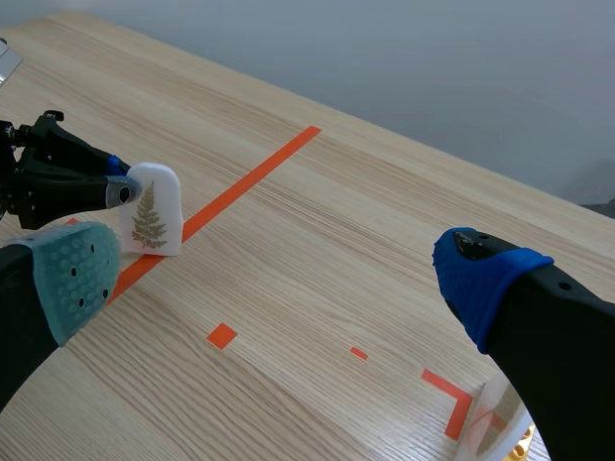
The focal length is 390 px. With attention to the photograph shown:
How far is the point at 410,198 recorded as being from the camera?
47.3 centimetres

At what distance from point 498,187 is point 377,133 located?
0.597 feet

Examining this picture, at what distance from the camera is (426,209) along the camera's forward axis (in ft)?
1.515

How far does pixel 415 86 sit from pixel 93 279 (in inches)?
42.00

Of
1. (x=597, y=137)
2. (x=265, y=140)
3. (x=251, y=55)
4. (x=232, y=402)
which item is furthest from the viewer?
(x=597, y=137)

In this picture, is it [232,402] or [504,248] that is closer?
[504,248]

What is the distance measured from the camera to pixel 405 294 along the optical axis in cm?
38.0

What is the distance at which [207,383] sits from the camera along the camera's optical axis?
31.4 centimetres

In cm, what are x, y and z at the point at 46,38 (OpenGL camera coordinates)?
(-48.9, 36.1, -72.1)

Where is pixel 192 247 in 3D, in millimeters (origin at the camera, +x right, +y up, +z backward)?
(-119, -18, -406)

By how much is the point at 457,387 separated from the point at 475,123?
99.7 centimetres

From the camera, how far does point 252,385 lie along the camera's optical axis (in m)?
0.315

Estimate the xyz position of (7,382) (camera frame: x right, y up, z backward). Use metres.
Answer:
(-0.061, -0.031, -0.079)

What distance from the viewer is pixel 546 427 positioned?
0.251 feet

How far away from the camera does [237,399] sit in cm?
30.6

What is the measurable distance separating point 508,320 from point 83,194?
297mm

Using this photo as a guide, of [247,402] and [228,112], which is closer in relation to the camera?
[247,402]

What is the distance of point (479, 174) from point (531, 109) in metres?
0.781

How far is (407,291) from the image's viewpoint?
1.255ft

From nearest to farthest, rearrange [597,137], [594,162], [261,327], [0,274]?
1. [0,274]
2. [261,327]
3. [597,137]
4. [594,162]

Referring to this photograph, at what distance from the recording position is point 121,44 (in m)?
0.717

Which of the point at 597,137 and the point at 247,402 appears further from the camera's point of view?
the point at 597,137

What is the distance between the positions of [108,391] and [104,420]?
0.074 feet
